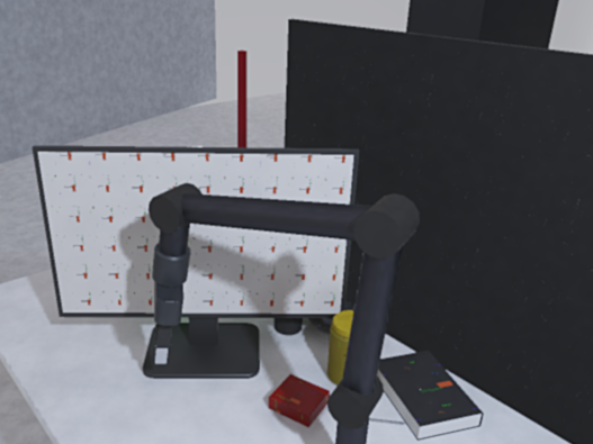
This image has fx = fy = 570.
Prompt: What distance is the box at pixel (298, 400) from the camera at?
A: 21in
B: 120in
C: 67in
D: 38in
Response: D: 38in

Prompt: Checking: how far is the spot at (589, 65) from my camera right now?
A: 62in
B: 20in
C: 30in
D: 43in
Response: D: 43in

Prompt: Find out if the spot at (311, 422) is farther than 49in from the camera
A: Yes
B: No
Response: B: No

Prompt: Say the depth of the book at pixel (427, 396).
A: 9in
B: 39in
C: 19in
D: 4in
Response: B: 39in

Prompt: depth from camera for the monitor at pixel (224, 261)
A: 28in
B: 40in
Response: B: 40in

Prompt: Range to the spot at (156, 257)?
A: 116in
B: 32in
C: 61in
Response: B: 32in

